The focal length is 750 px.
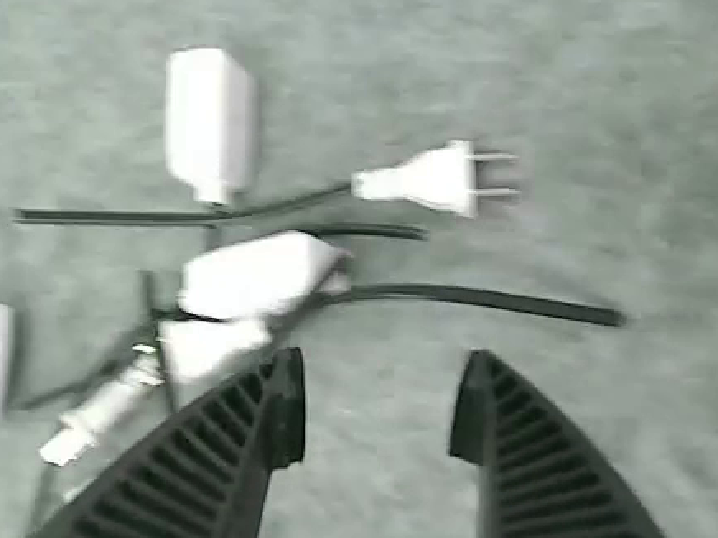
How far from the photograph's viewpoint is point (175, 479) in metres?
0.096

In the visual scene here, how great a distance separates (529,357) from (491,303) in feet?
0.069

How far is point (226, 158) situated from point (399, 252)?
0.263 feet

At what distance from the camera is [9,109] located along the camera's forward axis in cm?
36.5

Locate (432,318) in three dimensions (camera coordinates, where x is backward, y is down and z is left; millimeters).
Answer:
(-255, 17, -25)

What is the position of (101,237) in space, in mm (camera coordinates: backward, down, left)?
(-328, -14, 114)

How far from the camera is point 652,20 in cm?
24.1

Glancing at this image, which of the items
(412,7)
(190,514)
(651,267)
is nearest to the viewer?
(190,514)

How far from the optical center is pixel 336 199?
0.280 meters

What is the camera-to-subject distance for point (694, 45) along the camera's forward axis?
0.234 meters

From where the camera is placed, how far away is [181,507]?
92mm

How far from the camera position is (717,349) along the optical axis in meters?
0.218

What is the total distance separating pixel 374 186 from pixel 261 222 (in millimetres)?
52

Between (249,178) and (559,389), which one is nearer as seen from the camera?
(559,389)

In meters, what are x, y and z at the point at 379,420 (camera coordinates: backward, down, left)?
(-0.256, 0.052, -0.007)

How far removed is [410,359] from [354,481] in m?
0.046

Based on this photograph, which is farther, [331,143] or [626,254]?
[331,143]

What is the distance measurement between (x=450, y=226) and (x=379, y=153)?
40mm

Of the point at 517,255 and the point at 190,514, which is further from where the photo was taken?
the point at 517,255

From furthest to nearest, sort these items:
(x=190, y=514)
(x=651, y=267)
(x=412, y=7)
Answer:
(x=412, y=7), (x=651, y=267), (x=190, y=514)

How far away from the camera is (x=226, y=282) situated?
269 mm

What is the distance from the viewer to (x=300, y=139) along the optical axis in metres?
0.290

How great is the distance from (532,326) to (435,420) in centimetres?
4.4
